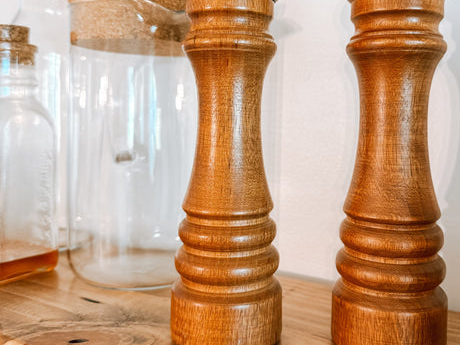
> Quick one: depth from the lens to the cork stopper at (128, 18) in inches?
Approximately 20.8 inches.
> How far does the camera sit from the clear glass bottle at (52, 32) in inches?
Somewhere near 25.5 inches.
